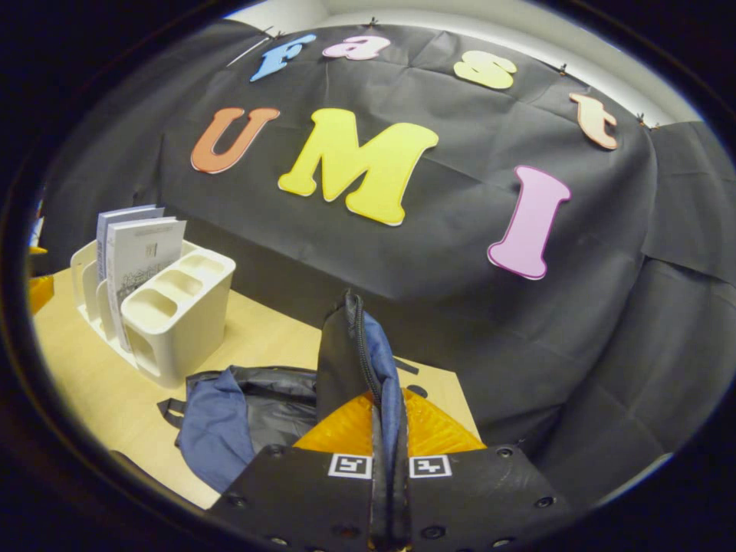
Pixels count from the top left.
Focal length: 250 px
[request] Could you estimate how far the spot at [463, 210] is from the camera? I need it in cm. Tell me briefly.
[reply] In camera coordinates, the spot at [463, 210] has a depth of 52.9 cm.
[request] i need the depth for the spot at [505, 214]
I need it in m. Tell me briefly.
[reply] The spot at [505, 214] is at a depth of 0.502 m.
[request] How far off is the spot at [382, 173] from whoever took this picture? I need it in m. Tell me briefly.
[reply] The spot at [382, 173] lies at roughly 0.562 m from the camera.
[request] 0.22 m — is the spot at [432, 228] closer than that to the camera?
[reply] No
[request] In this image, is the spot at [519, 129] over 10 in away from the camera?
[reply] Yes
